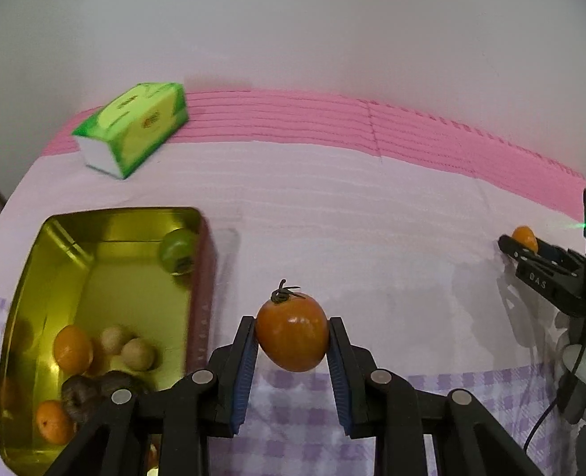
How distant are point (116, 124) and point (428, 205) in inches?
13.80

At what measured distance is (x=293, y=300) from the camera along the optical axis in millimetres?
102

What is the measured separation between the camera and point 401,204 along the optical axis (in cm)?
26.6

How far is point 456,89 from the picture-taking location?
342 millimetres

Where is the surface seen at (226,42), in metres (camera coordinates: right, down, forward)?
(-0.098, -0.294, 0.325)

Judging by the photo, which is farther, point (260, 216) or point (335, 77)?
point (335, 77)

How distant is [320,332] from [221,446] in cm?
12.4

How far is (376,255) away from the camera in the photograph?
229 mm

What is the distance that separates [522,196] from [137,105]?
0.533 m

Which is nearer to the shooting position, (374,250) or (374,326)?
(374,326)

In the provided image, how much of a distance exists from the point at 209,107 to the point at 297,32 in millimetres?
171

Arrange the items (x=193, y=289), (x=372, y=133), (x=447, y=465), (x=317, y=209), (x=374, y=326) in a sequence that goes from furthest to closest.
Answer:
(x=372, y=133)
(x=317, y=209)
(x=374, y=326)
(x=193, y=289)
(x=447, y=465)

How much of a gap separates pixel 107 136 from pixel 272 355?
0.277m

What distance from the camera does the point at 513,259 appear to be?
9.24 inches

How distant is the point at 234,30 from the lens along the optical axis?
0.310 meters

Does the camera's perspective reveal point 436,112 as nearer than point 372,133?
No

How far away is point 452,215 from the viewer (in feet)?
0.864

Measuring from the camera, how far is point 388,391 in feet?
0.214

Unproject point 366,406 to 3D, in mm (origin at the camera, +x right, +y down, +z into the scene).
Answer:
(20, 46, 64)

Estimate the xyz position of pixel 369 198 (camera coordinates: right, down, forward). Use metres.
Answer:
(0.076, -0.040, 0.267)

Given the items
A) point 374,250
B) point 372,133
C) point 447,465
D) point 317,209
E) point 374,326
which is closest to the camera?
point 447,465

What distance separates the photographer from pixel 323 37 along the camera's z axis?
31.5 centimetres

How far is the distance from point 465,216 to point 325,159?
0.172 meters
